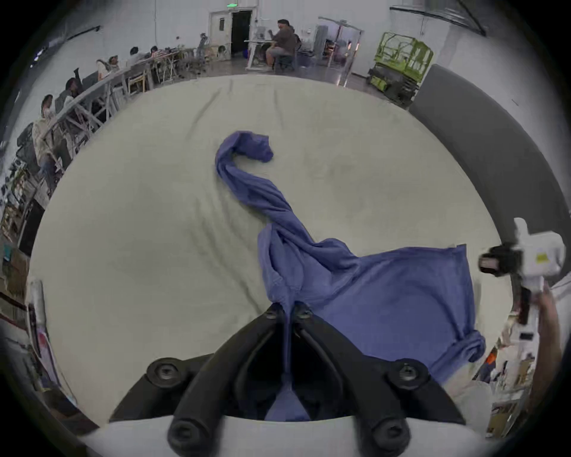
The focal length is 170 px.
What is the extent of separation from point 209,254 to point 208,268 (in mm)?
20

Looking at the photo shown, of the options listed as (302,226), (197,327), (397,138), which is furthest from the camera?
(397,138)

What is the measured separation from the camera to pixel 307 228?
0.837 feet

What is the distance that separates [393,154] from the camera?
416 millimetres

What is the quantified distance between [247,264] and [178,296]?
105 mm

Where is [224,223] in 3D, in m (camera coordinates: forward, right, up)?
(0.241, -0.091, 0.008)

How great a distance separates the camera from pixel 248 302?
0.640ft

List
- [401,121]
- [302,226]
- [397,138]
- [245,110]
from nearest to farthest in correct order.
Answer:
[302,226] → [245,110] → [397,138] → [401,121]

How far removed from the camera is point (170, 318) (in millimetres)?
168

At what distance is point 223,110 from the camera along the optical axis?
41.6 cm

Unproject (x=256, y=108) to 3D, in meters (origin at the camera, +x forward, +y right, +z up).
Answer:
(0.436, -0.091, 0.377)

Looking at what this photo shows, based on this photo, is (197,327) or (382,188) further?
(382,188)

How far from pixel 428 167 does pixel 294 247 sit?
58.6 centimetres

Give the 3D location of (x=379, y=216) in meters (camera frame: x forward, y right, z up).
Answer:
(0.287, 0.176, 0.023)

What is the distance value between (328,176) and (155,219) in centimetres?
32.6

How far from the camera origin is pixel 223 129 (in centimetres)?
35.8

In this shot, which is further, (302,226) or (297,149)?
(297,149)

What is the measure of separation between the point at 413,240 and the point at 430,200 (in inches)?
7.44

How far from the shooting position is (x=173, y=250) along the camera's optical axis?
21.1cm

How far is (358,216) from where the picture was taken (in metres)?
0.280

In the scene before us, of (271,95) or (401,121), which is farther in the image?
(401,121)

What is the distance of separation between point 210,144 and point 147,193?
173 millimetres

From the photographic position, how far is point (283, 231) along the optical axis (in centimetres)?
23.7
